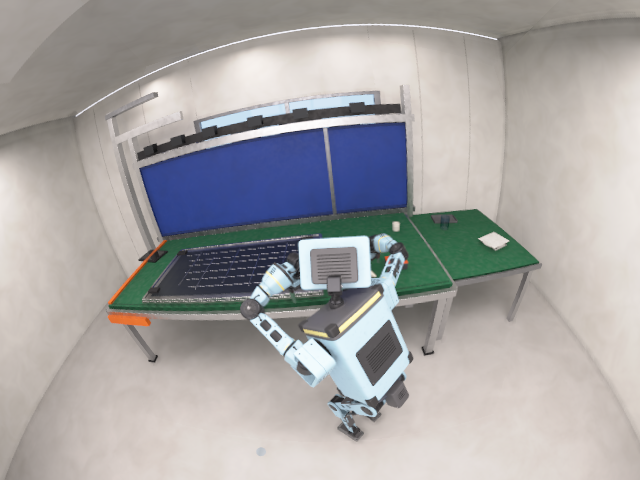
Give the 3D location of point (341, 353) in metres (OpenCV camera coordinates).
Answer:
(0.083, 0.438, 0.924)

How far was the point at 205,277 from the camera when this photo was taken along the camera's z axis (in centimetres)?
204.9

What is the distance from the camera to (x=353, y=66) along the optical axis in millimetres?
2419

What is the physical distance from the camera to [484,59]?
87.85 inches

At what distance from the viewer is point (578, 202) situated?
163.3 centimetres

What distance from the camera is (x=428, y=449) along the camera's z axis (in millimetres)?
1292

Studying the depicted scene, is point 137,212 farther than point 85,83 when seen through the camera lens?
Yes

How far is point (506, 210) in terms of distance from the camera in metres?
3.003

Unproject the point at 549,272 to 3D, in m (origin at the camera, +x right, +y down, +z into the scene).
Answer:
(2.719, 0.385, 2.172)

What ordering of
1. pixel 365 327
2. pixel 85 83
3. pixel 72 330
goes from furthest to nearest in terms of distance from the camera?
pixel 72 330 > pixel 85 83 > pixel 365 327

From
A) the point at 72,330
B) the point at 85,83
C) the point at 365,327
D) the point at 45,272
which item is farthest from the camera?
the point at 72,330

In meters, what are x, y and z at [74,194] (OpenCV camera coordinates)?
(-3.819, -0.708, 2.656)

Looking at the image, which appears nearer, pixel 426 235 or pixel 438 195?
pixel 426 235

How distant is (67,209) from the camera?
2517 millimetres

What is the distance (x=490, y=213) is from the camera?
326.2 centimetres

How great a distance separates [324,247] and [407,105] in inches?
78.42

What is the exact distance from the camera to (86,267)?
285.8cm

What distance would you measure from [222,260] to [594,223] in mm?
3641

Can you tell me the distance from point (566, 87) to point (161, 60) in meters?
4.446

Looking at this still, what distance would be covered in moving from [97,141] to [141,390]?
3.495 metres

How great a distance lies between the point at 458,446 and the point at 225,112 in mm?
3925

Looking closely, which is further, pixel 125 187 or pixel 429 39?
pixel 125 187

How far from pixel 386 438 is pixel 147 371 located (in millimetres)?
2451
